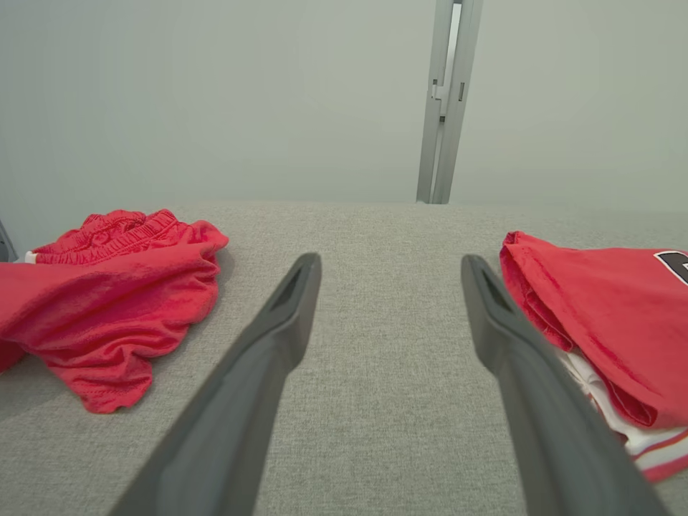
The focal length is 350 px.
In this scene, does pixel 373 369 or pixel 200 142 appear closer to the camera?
pixel 373 369

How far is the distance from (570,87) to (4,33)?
3.594ft

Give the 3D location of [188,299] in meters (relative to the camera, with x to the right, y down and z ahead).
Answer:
(-0.114, 0.030, 0.270)

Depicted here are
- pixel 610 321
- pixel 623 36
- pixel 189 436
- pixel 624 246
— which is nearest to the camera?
pixel 189 436

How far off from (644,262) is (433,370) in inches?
8.48

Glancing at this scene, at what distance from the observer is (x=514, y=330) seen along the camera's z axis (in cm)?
7.6

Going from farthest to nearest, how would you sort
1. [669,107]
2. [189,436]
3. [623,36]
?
[669,107] → [623,36] → [189,436]

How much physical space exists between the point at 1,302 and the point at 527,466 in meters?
0.27

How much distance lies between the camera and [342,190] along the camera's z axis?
2.631 ft

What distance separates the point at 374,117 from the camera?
27.99 inches

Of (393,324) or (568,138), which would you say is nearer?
(393,324)

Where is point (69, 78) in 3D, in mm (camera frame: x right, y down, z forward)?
(-532, -350, 697)

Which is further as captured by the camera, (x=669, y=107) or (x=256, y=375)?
(x=669, y=107)

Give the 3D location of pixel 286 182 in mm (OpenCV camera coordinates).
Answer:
(-128, -172, 798)

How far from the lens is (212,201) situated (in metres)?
0.49

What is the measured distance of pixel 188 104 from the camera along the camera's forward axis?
715mm

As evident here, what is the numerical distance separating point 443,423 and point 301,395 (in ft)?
0.30

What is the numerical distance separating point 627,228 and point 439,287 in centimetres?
31.0

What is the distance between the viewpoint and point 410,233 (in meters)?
0.40

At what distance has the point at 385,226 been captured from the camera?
0.41 m

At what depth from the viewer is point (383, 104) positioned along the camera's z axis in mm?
696

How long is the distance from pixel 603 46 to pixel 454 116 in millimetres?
314

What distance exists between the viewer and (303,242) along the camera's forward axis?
0.38 meters
